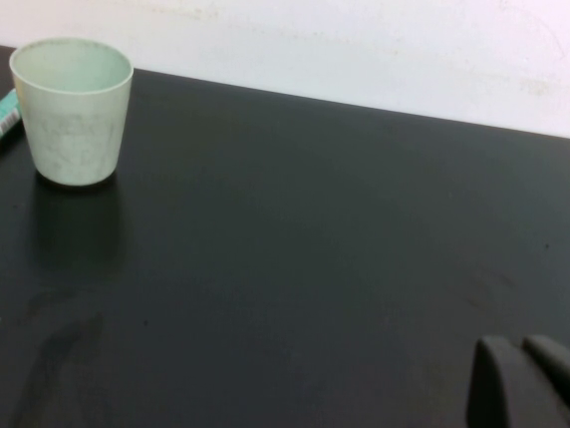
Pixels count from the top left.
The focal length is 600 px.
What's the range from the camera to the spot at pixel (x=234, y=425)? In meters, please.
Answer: about 0.333 meters
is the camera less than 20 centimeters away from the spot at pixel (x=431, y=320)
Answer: no
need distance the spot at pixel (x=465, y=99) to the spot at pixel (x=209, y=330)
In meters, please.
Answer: about 0.420 meters
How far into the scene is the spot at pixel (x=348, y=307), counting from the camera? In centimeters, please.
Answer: about 41.7 centimeters
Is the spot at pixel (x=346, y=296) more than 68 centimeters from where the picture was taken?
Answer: no
